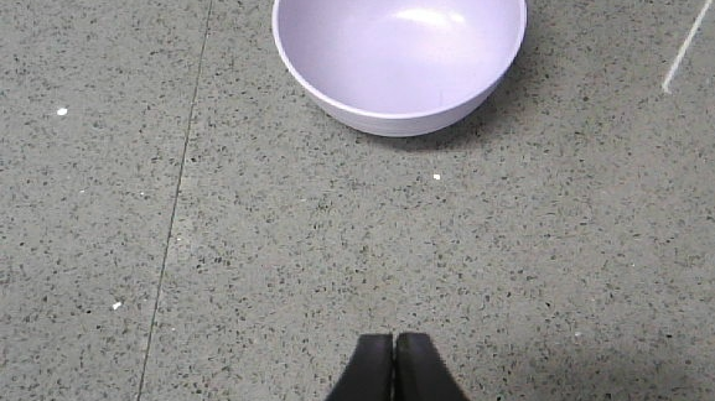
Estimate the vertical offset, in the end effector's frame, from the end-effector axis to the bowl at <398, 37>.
Up by 4.3 centimetres
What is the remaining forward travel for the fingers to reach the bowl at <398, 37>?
About 28.9 centimetres
